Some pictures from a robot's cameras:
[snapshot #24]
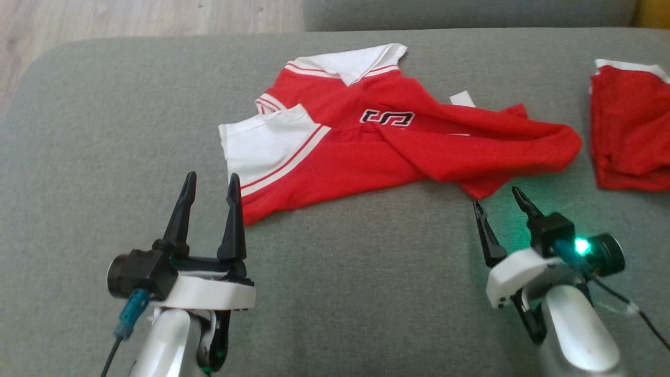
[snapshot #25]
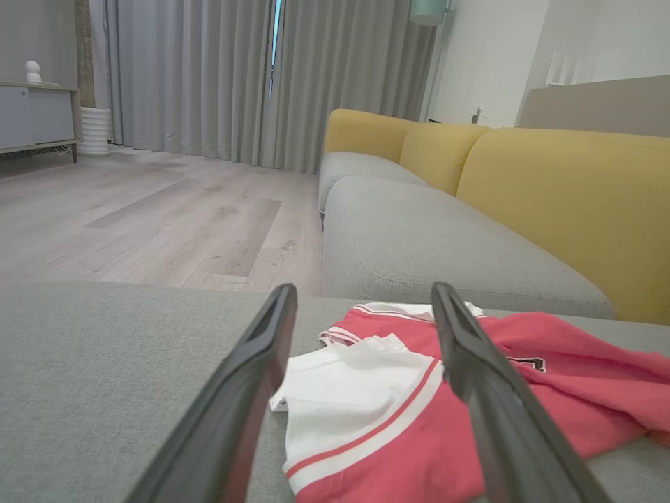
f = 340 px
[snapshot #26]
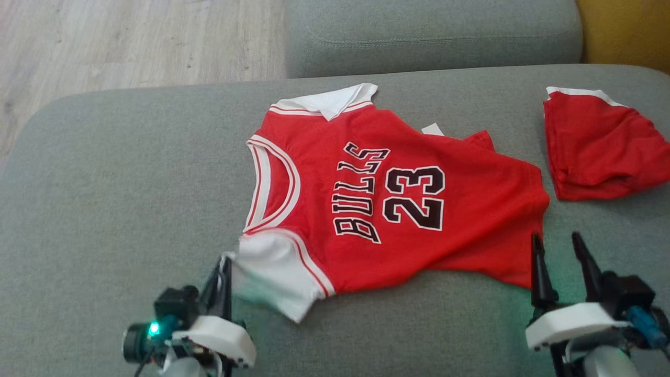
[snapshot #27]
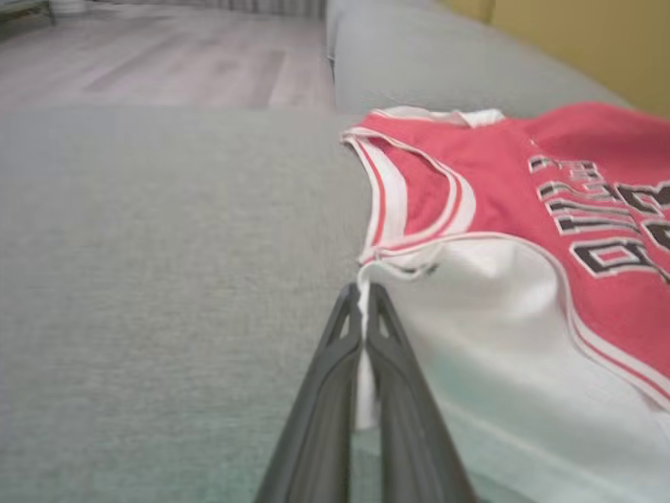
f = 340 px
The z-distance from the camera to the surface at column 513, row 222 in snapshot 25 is 112cm.
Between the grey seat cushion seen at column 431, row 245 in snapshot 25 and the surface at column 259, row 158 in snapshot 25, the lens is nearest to the grey seat cushion seen at column 431, row 245 in snapshot 25.
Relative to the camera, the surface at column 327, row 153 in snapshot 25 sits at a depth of 282cm.
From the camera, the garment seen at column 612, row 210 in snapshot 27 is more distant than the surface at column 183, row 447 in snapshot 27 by 9cm.
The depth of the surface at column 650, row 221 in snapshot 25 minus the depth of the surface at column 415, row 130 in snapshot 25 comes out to -177cm.
